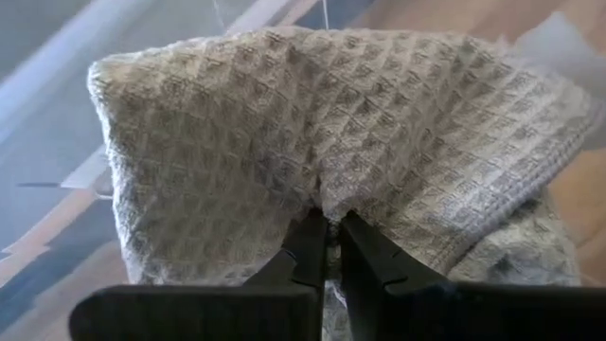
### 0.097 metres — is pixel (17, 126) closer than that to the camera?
No

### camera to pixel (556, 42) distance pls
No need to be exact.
About 0.20 metres

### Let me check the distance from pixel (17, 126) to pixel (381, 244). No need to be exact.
About 0.27 metres

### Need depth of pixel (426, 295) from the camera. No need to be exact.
About 0.04 metres

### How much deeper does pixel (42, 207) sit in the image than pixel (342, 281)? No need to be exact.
About 0.12 metres

